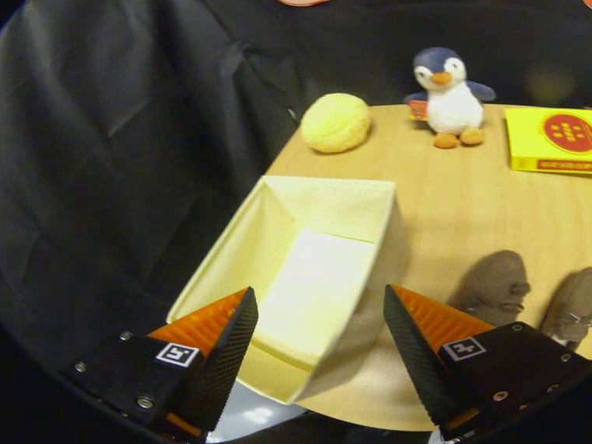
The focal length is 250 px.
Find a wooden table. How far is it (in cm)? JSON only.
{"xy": [513, 223], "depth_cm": 31.1}
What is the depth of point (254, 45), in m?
0.811
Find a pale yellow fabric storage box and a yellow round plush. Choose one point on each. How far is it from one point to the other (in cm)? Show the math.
Pale yellow fabric storage box: pixel (358, 206), depth ≈ 30.2 cm
Yellow round plush: pixel (336, 123), depth ≈ 52.5 cm
Gap in the image plane ≈ 18.3 cm
Depth gap = 52.5 − 30.2 = 22.3 cm
Distance = √(gap in the image plane² + depth gap²) = √(18.3² + 22.3²) = 28.8 cm
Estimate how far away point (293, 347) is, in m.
0.301
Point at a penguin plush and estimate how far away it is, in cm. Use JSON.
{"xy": [451, 98], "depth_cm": 41.7}
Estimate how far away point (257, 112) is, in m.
0.933
